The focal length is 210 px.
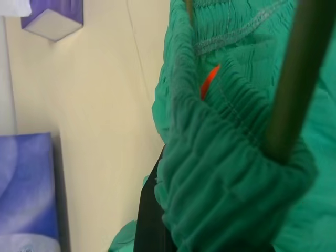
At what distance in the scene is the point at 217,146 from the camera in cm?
7.4

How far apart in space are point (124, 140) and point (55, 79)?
0.714 feet

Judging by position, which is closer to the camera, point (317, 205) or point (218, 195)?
point (218, 195)

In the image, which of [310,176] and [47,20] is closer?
[310,176]

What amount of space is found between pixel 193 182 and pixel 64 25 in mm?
384

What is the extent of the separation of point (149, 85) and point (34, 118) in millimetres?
308

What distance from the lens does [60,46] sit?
39.0 centimetres

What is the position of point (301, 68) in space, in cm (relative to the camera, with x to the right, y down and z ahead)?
(4.9, -2.2, 7.5)

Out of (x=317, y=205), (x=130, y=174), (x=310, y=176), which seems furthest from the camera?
(x=130, y=174)

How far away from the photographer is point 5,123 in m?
0.46

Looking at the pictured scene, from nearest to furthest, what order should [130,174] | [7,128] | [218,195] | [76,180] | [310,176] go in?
[218,195] → [310,176] → [130,174] → [76,180] → [7,128]

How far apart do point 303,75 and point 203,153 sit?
0.05 metres

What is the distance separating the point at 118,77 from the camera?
0.993 ft

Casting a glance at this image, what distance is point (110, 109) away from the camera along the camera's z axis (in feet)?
1.01

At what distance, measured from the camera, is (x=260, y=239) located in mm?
62

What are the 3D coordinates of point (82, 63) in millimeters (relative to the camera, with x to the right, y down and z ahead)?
(-148, -111, 352)

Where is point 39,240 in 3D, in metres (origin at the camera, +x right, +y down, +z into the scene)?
(-0.193, 0.169, 0.308)

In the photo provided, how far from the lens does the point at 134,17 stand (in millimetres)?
288

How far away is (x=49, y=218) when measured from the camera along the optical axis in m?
0.32

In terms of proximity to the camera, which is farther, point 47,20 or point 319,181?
point 47,20

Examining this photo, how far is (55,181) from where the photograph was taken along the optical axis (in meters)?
0.38

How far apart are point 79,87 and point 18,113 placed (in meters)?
0.23

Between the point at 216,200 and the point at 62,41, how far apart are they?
1.409 feet
